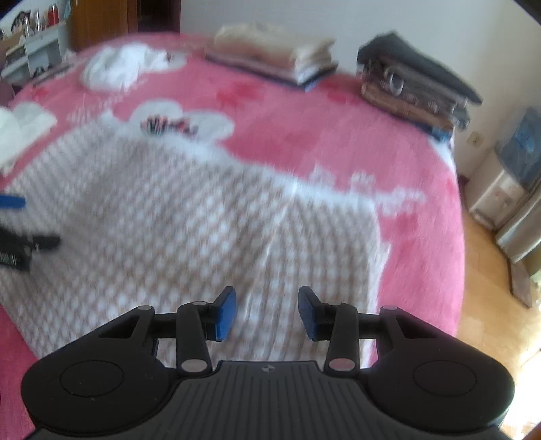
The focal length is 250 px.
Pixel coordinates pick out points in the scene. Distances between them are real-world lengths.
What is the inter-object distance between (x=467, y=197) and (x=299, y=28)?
137.8cm

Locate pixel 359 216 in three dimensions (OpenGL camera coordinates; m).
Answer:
(0.080, 0.004, -0.217)

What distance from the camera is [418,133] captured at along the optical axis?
1.451 feet

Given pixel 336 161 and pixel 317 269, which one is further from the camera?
pixel 336 161

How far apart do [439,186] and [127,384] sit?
431 mm

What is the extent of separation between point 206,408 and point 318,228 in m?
0.178

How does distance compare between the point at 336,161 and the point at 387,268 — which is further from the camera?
the point at 336,161

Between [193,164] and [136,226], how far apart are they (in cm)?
7.8

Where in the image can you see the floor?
(487, 271)

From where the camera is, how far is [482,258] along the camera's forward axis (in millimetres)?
928

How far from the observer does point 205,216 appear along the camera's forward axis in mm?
198

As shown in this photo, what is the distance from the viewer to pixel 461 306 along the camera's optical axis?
0.752ft

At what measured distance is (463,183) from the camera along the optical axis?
1.225m

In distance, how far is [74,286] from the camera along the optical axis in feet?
0.491

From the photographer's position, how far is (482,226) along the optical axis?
3.464ft

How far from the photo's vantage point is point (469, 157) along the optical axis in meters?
1.113

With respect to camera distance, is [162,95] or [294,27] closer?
[162,95]

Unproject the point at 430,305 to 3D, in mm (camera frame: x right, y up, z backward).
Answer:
(166, -87, -211)
